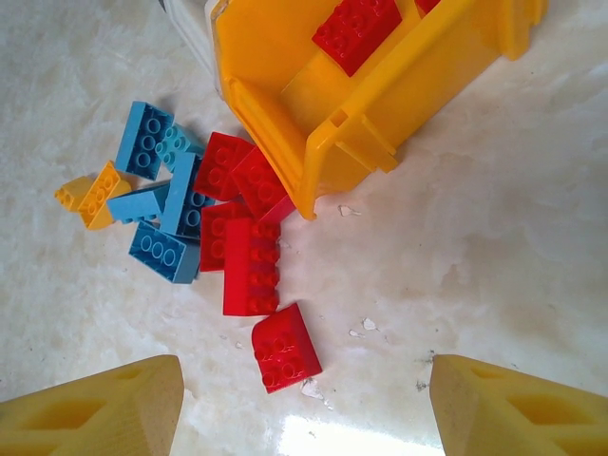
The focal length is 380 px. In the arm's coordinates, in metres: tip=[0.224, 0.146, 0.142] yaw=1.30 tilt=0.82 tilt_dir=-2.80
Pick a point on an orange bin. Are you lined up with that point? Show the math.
Orange bin: pixel (313, 94)
Going straight down, the gripper lands at: (432, 336)
Gap right in the picture ≈ -0.070 m
Gap up in the picture ≈ 0.164 m
Picture right, in the arm's axes = (cos(yaw), sin(yaw)) = (cos(1.30), sin(1.30)) = (0.267, 0.964)
Picture up, in the arm's axes = (-sin(yaw), cos(yaw)) = (-0.964, 0.267)
Move = gap right × picture right + gap up × picture up = -0.070 × (0.267, 0.964) + 0.164 × (-0.964, 0.267) = (-0.177, -0.024) m
Target = tip + move = (0.224, 0.146) + (-0.177, -0.024) = (0.047, 0.122) m
Length of the move = √((-0.177)² + (-0.024)²) = 0.179 m
Lined up (within 0.02 m)? 0.179 ≥ 0.02, so no
